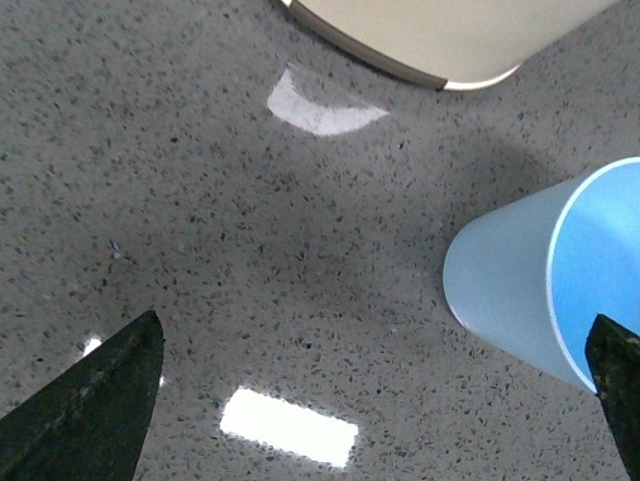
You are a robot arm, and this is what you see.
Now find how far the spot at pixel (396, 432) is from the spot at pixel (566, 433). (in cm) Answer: Around 8.6 centimeters.
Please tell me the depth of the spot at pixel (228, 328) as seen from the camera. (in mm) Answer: Around 198 millimeters.
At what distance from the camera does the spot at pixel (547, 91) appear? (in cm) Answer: Around 24.6 centimeters.
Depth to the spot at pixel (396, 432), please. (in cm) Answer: Around 21.3 centimeters.
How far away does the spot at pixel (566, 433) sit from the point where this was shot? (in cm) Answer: Around 23.4 centimeters.
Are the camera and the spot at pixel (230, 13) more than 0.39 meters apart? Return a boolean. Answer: False
